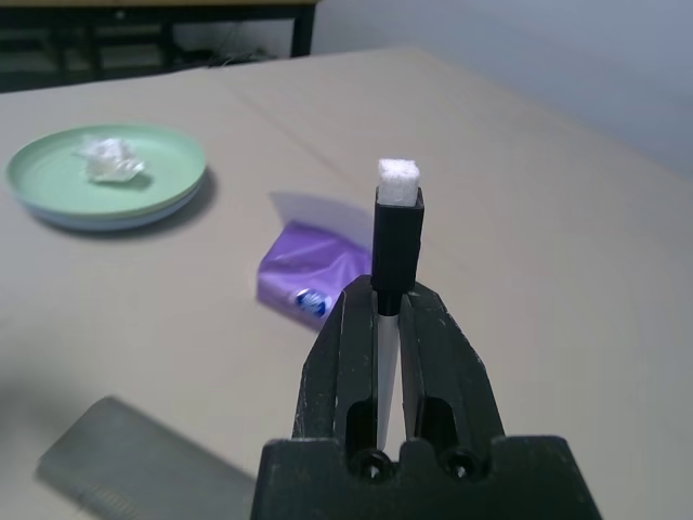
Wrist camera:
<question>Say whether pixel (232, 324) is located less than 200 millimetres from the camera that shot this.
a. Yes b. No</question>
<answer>b.</answer>
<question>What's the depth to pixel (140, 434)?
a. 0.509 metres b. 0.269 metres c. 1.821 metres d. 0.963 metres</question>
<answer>b.</answer>
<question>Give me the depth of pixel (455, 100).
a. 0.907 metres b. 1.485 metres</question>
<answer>a.</answer>
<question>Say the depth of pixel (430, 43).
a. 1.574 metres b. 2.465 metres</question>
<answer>a.</answer>
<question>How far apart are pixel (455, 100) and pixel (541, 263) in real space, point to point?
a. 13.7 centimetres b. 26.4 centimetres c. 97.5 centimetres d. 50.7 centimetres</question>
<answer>d.</answer>
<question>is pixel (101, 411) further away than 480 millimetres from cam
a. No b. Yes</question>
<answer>a.</answer>
